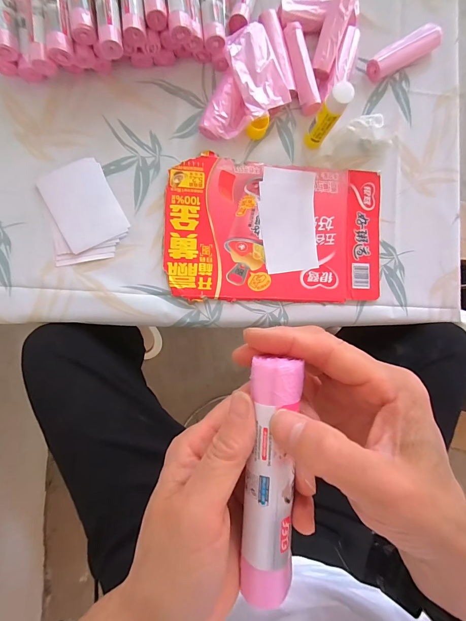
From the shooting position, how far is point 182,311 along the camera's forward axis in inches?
17.53

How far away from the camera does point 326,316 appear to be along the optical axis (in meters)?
0.471

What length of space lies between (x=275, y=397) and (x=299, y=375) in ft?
0.054

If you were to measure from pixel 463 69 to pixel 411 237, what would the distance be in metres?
0.972

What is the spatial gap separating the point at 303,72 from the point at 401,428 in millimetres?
497

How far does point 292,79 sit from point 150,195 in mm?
264

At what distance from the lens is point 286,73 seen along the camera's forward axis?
445mm

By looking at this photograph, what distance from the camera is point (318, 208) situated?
46.7 centimetres

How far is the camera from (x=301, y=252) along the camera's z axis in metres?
0.462

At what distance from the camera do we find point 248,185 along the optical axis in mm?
455

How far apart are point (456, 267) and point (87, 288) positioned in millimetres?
553

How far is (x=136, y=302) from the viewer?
1.428 ft

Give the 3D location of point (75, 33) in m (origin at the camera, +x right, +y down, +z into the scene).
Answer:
(-0.191, -0.336, 0.379)

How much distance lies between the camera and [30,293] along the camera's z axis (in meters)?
0.416

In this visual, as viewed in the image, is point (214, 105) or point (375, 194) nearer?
point (214, 105)

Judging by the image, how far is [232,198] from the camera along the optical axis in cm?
45.2

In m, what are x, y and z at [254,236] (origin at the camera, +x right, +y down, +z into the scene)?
(0.031, -0.108, 0.455)

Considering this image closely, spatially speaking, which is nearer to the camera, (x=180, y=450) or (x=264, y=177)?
(x=180, y=450)

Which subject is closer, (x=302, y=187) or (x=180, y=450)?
(x=180, y=450)

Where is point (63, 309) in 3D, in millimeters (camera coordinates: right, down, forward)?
(-229, -1, 423)

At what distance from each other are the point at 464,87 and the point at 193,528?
56.52 inches
